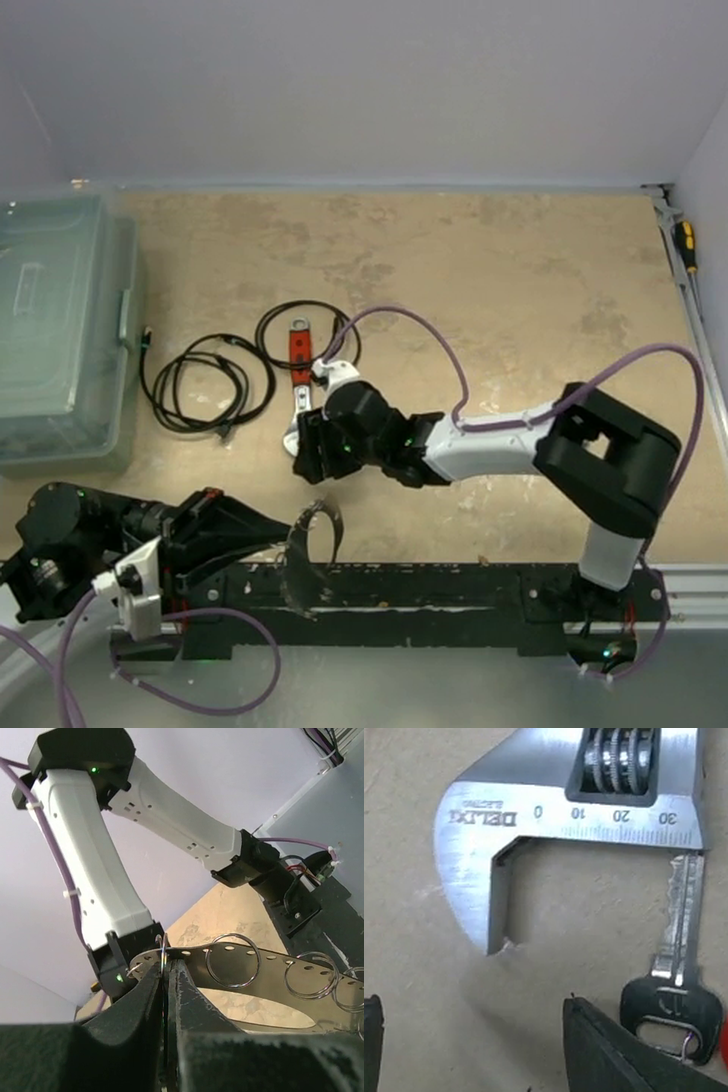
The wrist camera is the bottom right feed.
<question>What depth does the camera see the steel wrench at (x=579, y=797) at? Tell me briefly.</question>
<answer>0.138 m.</answer>
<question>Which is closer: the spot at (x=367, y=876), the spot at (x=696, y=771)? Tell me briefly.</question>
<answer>Should be the spot at (x=696, y=771).</answer>
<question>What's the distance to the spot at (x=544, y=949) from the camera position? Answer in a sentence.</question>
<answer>The depth is 0.160 m.</answer>
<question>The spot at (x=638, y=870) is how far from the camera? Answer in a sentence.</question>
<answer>I'd say 0.150 m.</answer>
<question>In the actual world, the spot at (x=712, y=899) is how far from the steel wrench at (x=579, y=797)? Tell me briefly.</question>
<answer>Straight line: 0.040 m.</answer>
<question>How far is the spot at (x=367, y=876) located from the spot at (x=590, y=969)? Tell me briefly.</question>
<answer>approx 0.076 m</answer>
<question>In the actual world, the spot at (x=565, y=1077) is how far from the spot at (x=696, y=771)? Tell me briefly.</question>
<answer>~0.086 m</answer>
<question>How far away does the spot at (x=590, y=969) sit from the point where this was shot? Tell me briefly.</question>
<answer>Maybe 0.156 m.</answer>
